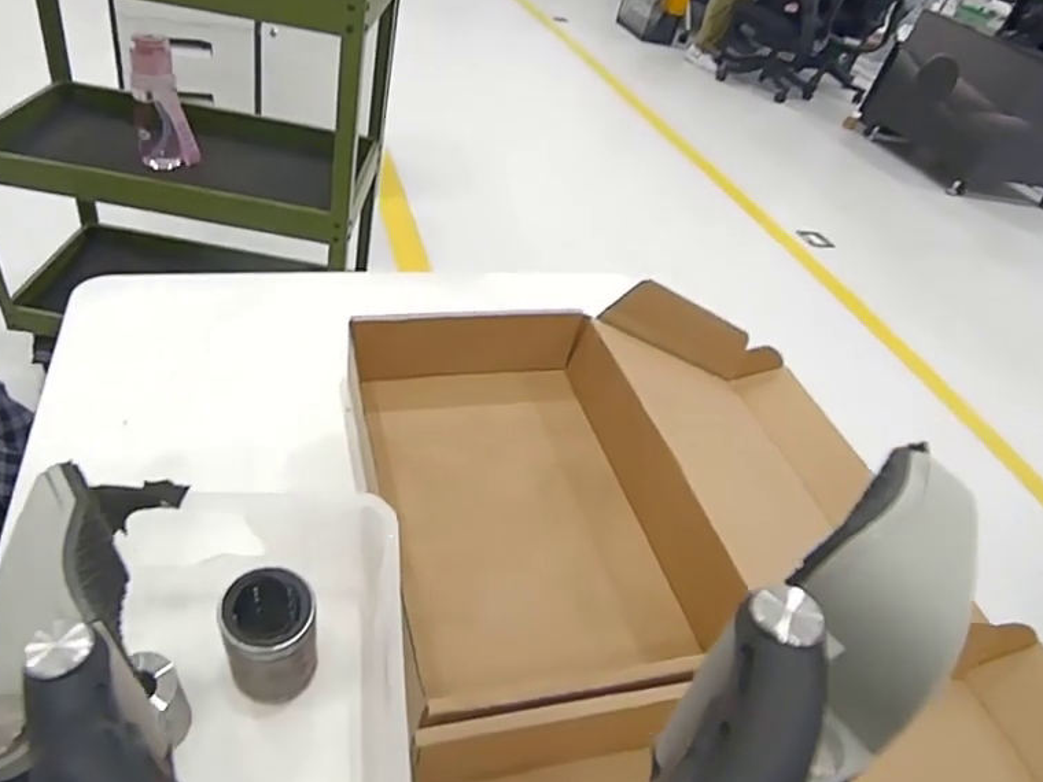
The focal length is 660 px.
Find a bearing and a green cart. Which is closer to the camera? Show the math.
Bearing: pixel (266, 615), depth ~ 36.4 cm
Green cart: pixel (163, 198), depth ~ 102.1 cm
Comparison: 36.4 < 102.1
Closer to the camera: bearing
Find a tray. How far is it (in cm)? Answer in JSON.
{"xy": [335, 546], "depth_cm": 39.2}
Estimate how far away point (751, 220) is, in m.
2.28
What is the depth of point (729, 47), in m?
3.52
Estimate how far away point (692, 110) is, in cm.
301.7
